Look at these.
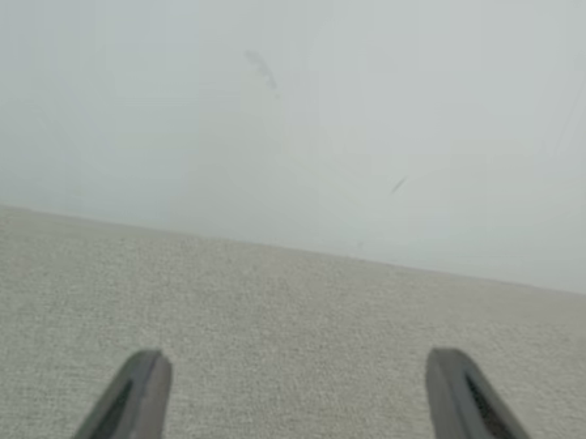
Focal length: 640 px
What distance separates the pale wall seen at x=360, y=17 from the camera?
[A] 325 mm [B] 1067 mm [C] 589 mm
C
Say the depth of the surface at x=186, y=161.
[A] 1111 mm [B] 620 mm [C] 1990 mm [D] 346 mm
B
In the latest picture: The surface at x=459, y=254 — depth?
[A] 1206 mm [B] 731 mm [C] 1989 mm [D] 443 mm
B
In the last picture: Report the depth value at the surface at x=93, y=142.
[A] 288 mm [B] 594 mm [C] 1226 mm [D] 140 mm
B
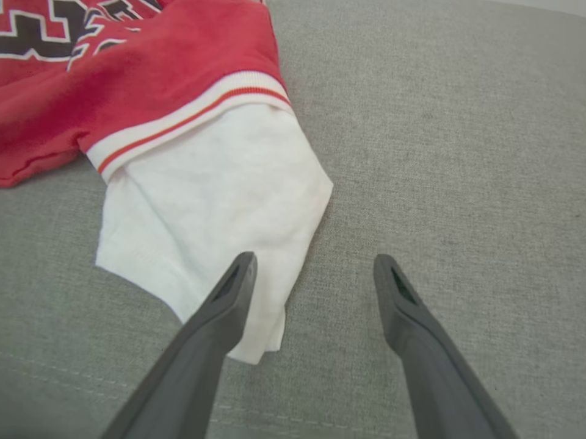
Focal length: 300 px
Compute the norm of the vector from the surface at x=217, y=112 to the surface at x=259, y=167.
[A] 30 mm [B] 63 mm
A
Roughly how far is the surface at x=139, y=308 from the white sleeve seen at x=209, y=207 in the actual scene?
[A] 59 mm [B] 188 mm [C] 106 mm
A
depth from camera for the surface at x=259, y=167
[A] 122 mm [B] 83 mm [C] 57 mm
A
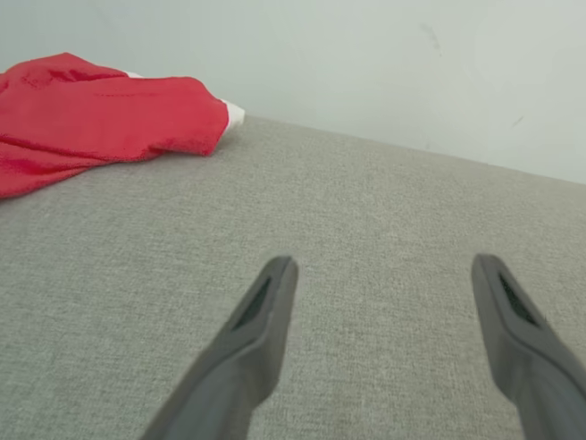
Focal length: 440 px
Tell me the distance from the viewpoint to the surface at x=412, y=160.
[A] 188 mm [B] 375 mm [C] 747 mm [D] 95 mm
B
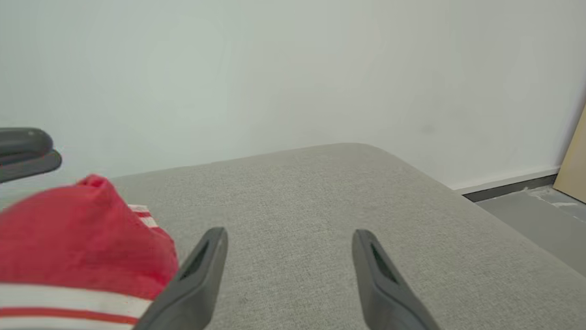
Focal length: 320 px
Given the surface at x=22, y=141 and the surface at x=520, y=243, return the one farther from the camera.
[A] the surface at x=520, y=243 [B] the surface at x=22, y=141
A
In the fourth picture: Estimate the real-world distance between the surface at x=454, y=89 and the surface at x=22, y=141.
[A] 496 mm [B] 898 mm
B
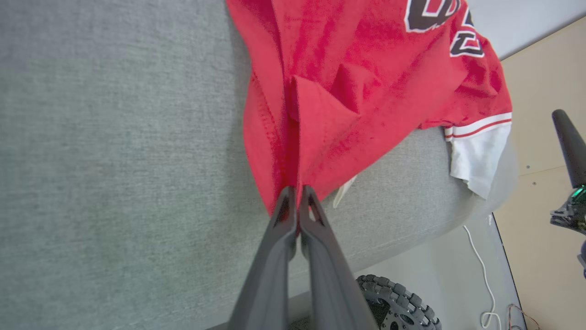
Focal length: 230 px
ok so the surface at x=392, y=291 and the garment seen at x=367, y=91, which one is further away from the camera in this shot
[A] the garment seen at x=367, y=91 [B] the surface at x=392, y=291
B
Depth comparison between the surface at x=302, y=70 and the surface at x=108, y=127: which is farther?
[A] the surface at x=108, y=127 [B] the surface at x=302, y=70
B
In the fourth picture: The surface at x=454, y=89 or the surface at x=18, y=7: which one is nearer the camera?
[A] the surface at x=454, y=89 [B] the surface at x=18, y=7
B
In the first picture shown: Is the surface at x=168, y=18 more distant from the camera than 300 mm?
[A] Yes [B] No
A
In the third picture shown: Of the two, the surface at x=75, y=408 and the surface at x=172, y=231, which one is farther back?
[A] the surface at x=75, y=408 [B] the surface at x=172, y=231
B
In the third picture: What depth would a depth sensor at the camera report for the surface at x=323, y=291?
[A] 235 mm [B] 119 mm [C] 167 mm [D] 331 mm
A
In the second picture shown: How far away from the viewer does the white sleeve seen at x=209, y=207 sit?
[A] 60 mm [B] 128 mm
B
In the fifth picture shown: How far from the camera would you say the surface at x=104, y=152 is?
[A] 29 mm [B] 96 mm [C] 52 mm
B
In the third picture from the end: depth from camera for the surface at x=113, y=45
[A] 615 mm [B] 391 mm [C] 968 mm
A
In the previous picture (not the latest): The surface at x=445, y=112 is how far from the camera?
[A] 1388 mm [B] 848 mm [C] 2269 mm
B
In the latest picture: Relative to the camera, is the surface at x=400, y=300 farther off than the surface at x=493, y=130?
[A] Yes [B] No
A
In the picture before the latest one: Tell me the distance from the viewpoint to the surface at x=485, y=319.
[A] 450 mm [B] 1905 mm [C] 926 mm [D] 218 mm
D
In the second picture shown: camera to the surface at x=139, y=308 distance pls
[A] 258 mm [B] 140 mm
B
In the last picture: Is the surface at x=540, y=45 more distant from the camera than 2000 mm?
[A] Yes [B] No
B
